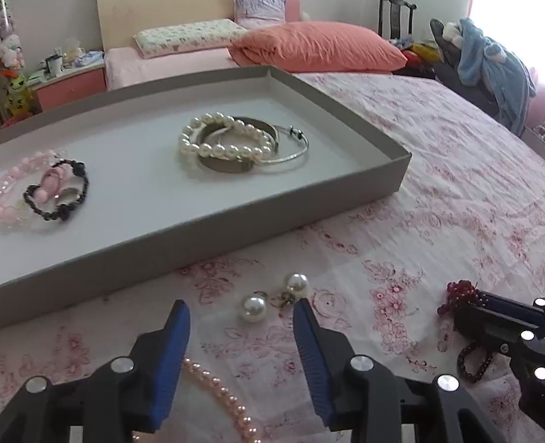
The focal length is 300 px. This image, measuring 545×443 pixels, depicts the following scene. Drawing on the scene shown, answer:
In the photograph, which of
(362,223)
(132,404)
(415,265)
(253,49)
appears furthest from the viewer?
(253,49)

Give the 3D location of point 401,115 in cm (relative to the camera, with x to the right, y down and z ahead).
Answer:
(16.1, -13.0, 33.0)

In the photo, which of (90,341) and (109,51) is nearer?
(90,341)

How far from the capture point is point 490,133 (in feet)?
1.200

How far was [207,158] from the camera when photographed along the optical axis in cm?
20.9

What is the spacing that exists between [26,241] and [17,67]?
6.478 ft

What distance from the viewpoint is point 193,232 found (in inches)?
5.23

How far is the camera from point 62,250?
148 mm

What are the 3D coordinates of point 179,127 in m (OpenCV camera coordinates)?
(-0.082, -0.085, 0.252)

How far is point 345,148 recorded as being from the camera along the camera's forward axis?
245mm

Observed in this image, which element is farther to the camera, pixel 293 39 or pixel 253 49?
pixel 253 49

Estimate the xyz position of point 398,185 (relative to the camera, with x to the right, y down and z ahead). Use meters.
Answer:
(0.094, -0.027, 0.208)

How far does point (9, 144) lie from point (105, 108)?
109 millimetres

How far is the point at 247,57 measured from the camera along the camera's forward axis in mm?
1263

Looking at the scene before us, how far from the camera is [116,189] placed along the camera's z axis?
18.9cm

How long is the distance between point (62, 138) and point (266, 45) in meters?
1.036

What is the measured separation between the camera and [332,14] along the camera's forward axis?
87.28 inches

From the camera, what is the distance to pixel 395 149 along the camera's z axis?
0.203 metres

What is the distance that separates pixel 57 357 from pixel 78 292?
3.6 cm

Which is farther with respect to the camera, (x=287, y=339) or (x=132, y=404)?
(x=287, y=339)

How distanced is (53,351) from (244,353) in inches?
3.75

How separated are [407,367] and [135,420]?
0.122 m

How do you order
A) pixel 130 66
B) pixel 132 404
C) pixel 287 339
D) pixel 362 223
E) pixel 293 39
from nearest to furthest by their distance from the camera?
pixel 132 404 < pixel 287 339 < pixel 362 223 < pixel 293 39 < pixel 130 66
